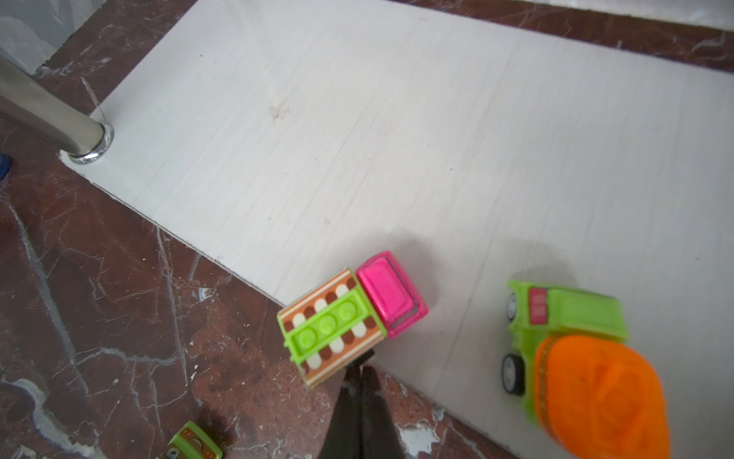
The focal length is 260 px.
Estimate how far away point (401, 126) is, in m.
0.15
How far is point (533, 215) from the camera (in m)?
0.12
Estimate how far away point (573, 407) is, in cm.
6.7
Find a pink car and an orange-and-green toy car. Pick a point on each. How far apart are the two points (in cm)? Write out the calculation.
Pink car: at (388, 285), depth ~ 8.7 cm
Orange-and-green toy car: at (587, 386), depth ~ 6.7 cm
Offset in the image plane ~ 5.4 cm
Depth offset = 8.7 - 6.7 = 2.0 cm
Straight-line distance = sqrt(offset in the image plane**2 + depth offset**2) = sqrt(5.4**2 + 2.0**2) = 5.8 cm
